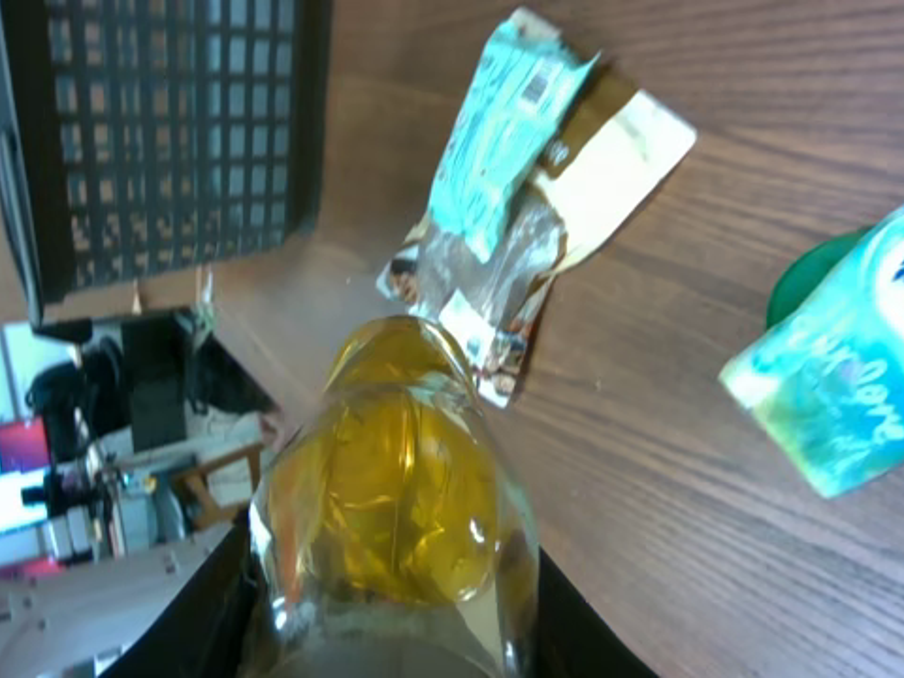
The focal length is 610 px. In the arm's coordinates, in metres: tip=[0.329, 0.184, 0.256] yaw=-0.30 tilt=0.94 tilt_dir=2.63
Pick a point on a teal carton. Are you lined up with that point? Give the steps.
Teal carton: pixel (871, 375)
Where the gripper would land if lowered straight down: (809, 377)
Offset right in the image ~ 0.015 m
Offset up in the image ~ 0.005 m
Image right, in the arm's axes = (cos(yaw), sin(yaw)) = (cos(-0.30), sin(-0.30)) = (0.955, -0.296)
Image up, in the arm's axes = (-sin(yaw), cos(yaw)) = (0.296, 0.955)
Move = offset right * image right + offset up * image up = 0.015 * (0.955, -0.296) + 0.005 * (0.296, 0.955) = (0.016, 0.000) m
Target = tip + move = (0.329, 0.184) + (0.016, 0.000) = (0.345, 0.184) m
Length of the move = sqrt(0.016**2 + 0.000**2) = 0.016 m
Lined up (within 0.02 m)? 0.016 < 0.02, so yes
